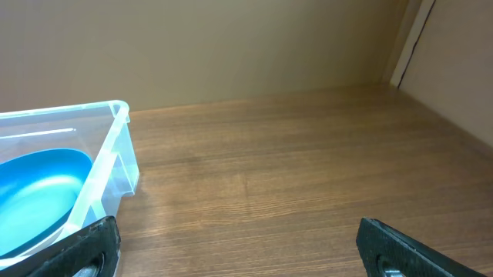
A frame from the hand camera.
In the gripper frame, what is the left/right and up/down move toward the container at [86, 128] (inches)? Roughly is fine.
To line the gripper up with the container at [86, 128] in its own frame, it should move 11in to the left and 3in down.
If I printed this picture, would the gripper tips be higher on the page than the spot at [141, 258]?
Yes.
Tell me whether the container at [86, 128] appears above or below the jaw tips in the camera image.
The container at [86, 128] appears above the jaw tips in the camera image.
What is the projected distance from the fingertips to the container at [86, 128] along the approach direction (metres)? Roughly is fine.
Only counting the approach direction, the container at [86, 128] is forward of the fingertip plane by 0.31m.
